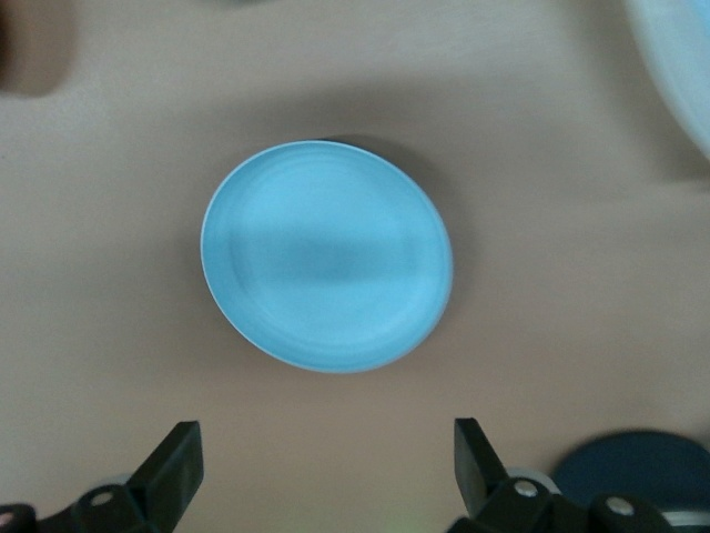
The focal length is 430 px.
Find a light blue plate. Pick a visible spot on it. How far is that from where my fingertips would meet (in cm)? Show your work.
Where the fingertips would meet: at (329, 424), depth ≈ 16.4 cm
Light blue plate: at (326, 250), depth ≈ 36.0 cm
Ahead = object depth − fingertip depth = 36.0 − 16.4 = 19.6 cm
Right of the fingertips ≈ -1.5 cm
Down from the fingertips ≈ -7.5 cm
Straight-line distance = √(ahead² + right² + down²) = √(19.6² + (-1.5)² + (-7.5)²) = 21.0 cm
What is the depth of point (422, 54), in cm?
29.2
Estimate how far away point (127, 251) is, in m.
0.390
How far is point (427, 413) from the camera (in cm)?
42.2
